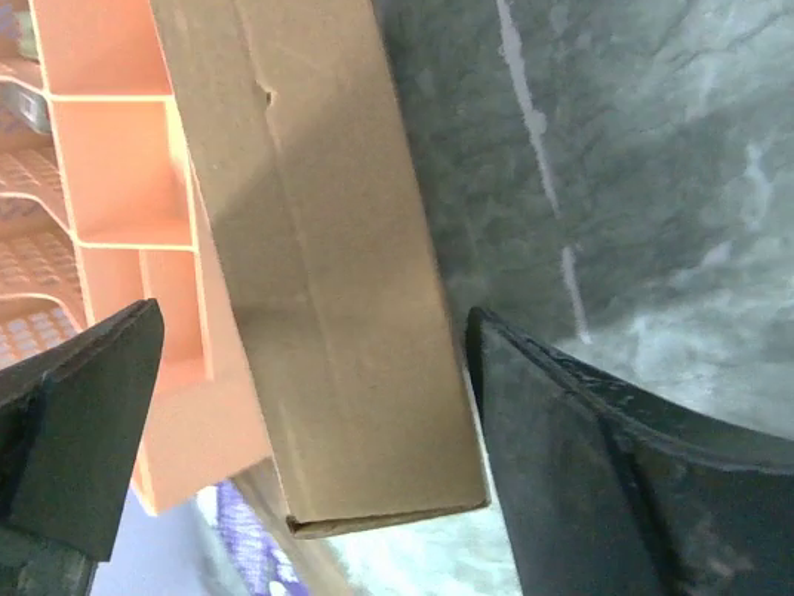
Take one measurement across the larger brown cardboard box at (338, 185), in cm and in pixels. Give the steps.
True size ≈ 4.4 cm
Opposite edges: (212, 219), (411, 166)
Apparent size = √((411 − 212)² + (219 − 166)²) = 206 px
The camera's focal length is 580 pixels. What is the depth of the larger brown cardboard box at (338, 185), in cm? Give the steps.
Distance = focal length × true size / apparent size = 580 × 4.4 / 206 = 12.4 cm
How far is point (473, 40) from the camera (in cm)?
18.6
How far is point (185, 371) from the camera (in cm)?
34.8
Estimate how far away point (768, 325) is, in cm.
13.8
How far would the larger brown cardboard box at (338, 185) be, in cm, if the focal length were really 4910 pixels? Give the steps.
Distance = focal length × true size / apparent size = 4910 × 4.4 / 206 = 104.9 cm
